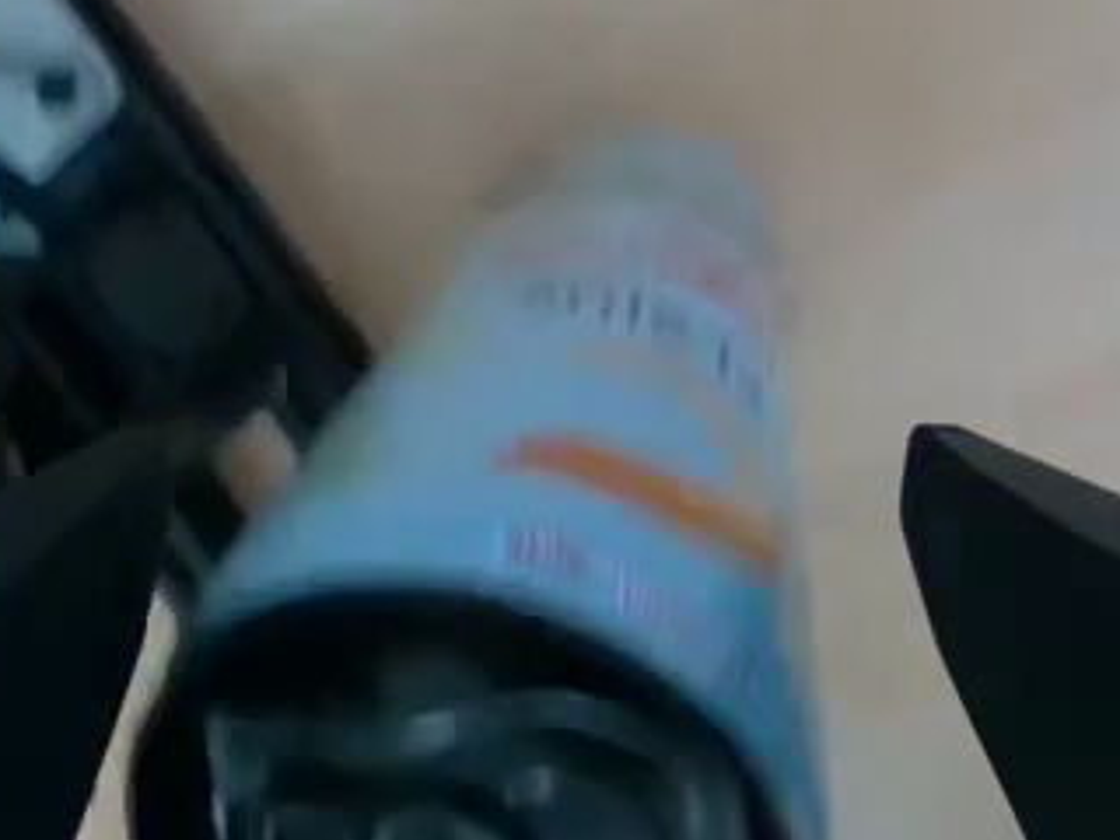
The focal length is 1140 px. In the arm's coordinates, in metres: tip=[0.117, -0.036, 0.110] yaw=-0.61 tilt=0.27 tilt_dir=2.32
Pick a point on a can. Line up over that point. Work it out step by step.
Can: at (533, 516)
Going straight down, the gripper lands at: (513, 475)
Gap right in the image ~ 0.004 m
Gap up in the image ~ 0.003 m
Image right, in the arm's axes = (cos(yaw), sin(yaw)) = (cos(-0.61), sin(-0.61)) = (0.820, -0.573)
Image up, in the arm's axes = (-sin(yaw), cos(yaw)) = (0.573, 0.820)
Move = gap right * image right + gap up * image up = 0.004 * (0.820, -0.573) + 0.003 * (0.573, 0.820) = (0.005, 0.000) m
New position = tip + move = (0.117, -0.036) + (0.005, 0.000) = (0.122, -0.036) m
Length of the move = sqrt(0.005**2 + 0.000**2) = 0.005 m
Lined up before moving (within 0.02 m)? 0.005 < 0.02, so yes
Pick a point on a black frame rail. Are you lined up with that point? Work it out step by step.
Black frame rail: at (162, 232)
Going straight down, the gripper lands at: (513, 475)
Gap right in the image ~ -0.090 m
Gap up in the image ~ -0.006 m (measured parallel to the ground, though from here the point appears above the landing spot)
Image right, in the arm's axes = (cos(yaw), sin(yaw)) = (cos(-0.61), sin(-0.61)) = (0.820, -0.573)
Image up, in the arm's axes = (-sin(yaw), cos(yaw)) = (0.573, 0.820)
Move = gap right * image right + gap up * image up = -0.090 * (0.820, -0.573) + (-0.006) * (0.573, 0.820) = (-0.077, 0.047) m
New position = tip + move = (0.117, -0.036) + (-0.077, 0.047) = (0.040, 0.011) m
Length of the move = sqrt((-0.077)**2 + 0.047**2) = 0.090 m
Lined up (within 0.02 m)? 0.090 >= 0.02, so no
